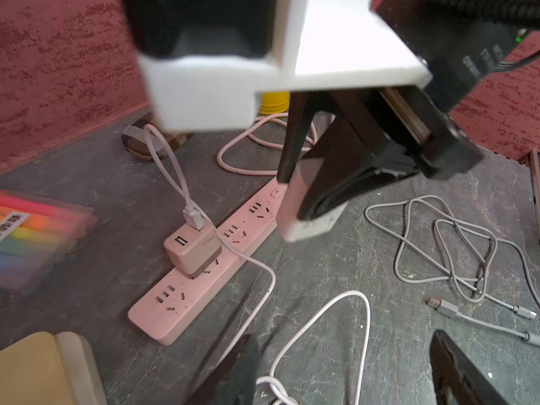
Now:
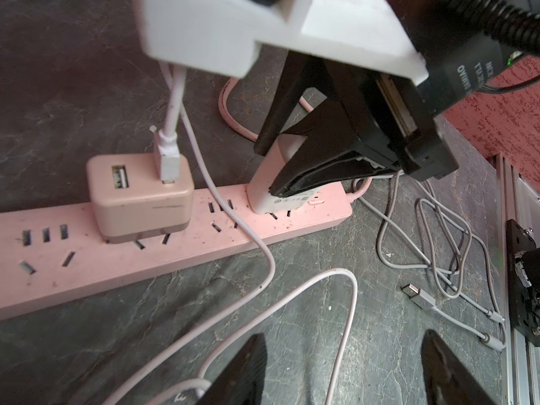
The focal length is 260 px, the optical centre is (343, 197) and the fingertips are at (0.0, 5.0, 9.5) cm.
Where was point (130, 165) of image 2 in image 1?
[181, 233]
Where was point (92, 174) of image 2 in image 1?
[169, 247]
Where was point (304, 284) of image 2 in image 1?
[323, 307]
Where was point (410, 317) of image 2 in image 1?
[438, 326]
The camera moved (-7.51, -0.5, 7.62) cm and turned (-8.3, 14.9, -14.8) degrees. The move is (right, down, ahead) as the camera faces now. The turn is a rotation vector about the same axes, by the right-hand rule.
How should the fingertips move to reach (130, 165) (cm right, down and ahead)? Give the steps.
In image 1: (181, 233)
Lens distortion: small, but non-square pixels can throw off triangulation
Estimated depth ~ 12.4 cm
Right of the camera = (x - centre x) * depth / focal length = (130 - 343) * 12.4 / 260 = -10.2 cm
Down from the camera = (y - centre y) * depth / focal length = (165 - 197) * 12.4 / 260 = -1.5 cm
From the fingertips = (right, down, depth) - fingertips = (-10.2, -1.5, 12.4) - (0.0, 5.0, 9.5) = (-10.2, -6.5, 2.9) cm
Between the fingers? no
